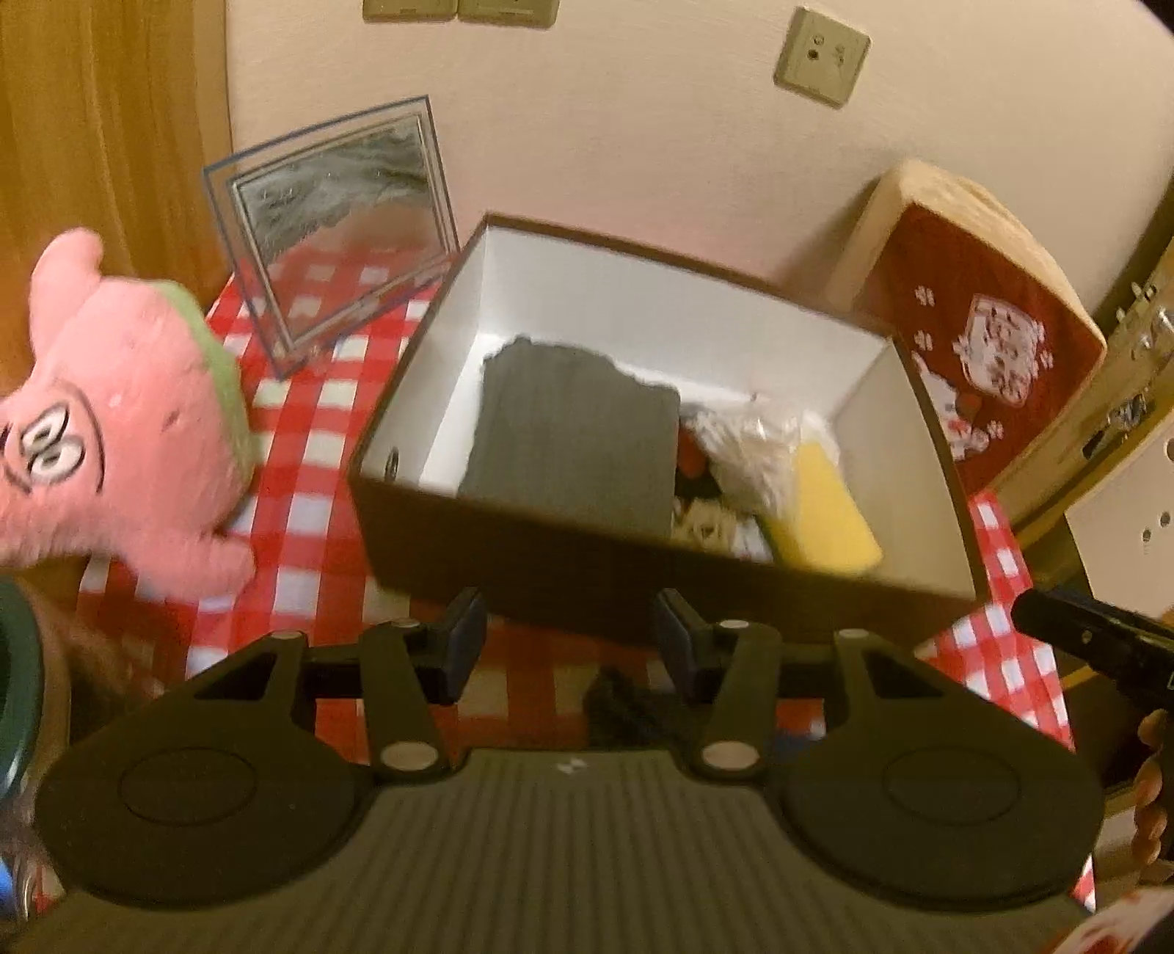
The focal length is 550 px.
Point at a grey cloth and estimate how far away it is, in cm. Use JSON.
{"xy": [577, 442], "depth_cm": 36.7}
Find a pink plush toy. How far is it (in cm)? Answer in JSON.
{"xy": [124, 435], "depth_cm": 19.9}
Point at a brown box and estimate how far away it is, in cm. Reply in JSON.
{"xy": [715, 332], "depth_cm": 42.6}
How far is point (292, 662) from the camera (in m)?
0.081
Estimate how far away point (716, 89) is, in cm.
42.0
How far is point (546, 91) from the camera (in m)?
0.421
